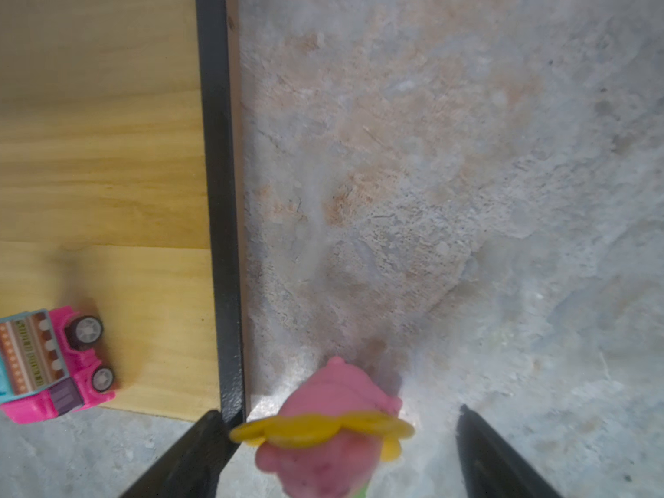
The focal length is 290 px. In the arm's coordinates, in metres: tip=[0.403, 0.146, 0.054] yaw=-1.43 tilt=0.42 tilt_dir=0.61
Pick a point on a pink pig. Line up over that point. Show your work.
Pink pig: at (324, 474)
Going straight down, the gripper lands at: (337, 426)
Error right in the image ≈ -0.002 m
Error up in the image ≈ -0.004 m
Image right, in the arm's axes = (cos(yaw), sin(yaw)) = (cos(-1.43), sin(-1.43)) = (0.140, -0.990)
Image up, in the arm's axes = (-sin(yaw), cos(yaw)) = (0.990, 0.140)
Move = error right × image right + error up × image up = -0.002 × (0.140, -0.990) + (-0.004) × (0.990, 0.140) = (-0.004, 0.001) m
New position = tip + move = (0.403, 0.146) + (-0.004, 0.001) = (0.399, 0.147) m
Length of the move = √((-0.004)² + 0.001²) = 0.004 m
Lined up already (within 0.02 m)? 0.004 < 0.02, so yes
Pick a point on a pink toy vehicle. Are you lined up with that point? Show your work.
Pink toy vehicle: at (40, 369)
Going straight down, the gripper lands at: (337, 426)
Error right in the image ≈ -0.120 m
Error up in the image ≈ 0.009 m
Image right, in the arm's axes = (cos(yaw), sin(yaw)) = (cos(-1.43), sin(-1.43)) = (0.140, -0.990)
Image up, in the arm's axes = (-sin(yaw), cos(yaw)) = (0.990, 0.140)
Move = error right × image right + error up × image up = -0.120 × (0.140, -0.990) + 0.009 × (0.990, 0.140) = (-0.008, 0.120) m
New position = tip + move = (0.403, 0.146) + (-0.008, 0.120) = (0.395, 0.266) m
Length of the move = √((-0.008)² + 0.120²) = 0.120 m
Lined up (within 0.02 m)? 0.120 ≥ 0.02, so no
